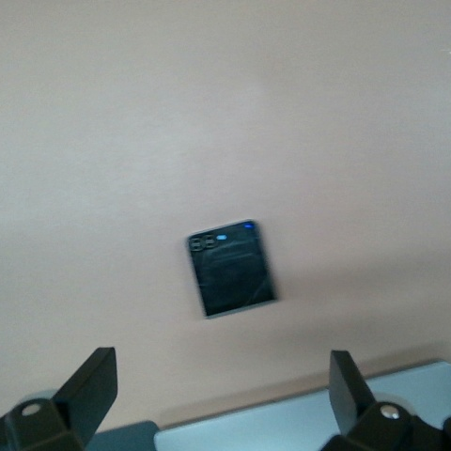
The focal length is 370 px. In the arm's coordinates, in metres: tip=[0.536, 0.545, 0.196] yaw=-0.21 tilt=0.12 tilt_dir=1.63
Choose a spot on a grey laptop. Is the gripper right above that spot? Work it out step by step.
Grey laptop: pixel (324, 422)
Where the gripper would land: (243, 286)
Offset right in the picture ≈ 0.077 m
Offset up in the picture ≈ -0.133 m
Picture right, in the arm's axes = (cos(yaw), sin(yaw)) = (cos(-0.21), sin(-0.21)) = (0.978, -0.208)
Picture up, in the arm's axes = (-sin(yaw), cos(yaw)) = (0.208, 0.978)
Move = offset right × picture right + offset up × picture up = 0.077 × (0.978, -0.208) + (-0.133) × (0.208, 0.978) = (0.048, -0.146) m
New position = tip + move = (0.536, 0.545) + (0.048, -0.146) = (0.584, 0.399) m
Length of the move = √(0.048² + (-0.146)²) = 0.154 m
Lined up (within 0.02 m)? 0.154 ≥ 0.02, so no
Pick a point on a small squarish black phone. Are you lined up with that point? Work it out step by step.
Small squarish black phone: pixel (232, 267)
Where the gripper would land: (243, 286)
Offset right in the picture ≈ -0.011 m
Offset up in the picture ≈ 0.019 m
Picture right, in the arm's axes = (cos(yaw), sin(yaw)) = (cos(-0.21), sin(-0.21)) = (0.978, -0.208)
Picture up, in the arm's axes = (-sin(yaw), cos(yaw)) = (0.208, 0.978)
Move = offset right × picture right + offset up × picture up = -0.011 × (0.978, -0.208) + 0.019 × (0.208, 0.978) = (-0.007, 0.021) m
New position = tip + move = (0.536, 0.545) + (-0.007, 0.021) = (0.529, 0.566) m
Length of the move = √((-0.007)² + 0.021²) = 0.022 m
Lined up (within 0.02 m)? 0.022 ≥ 0.02, so no
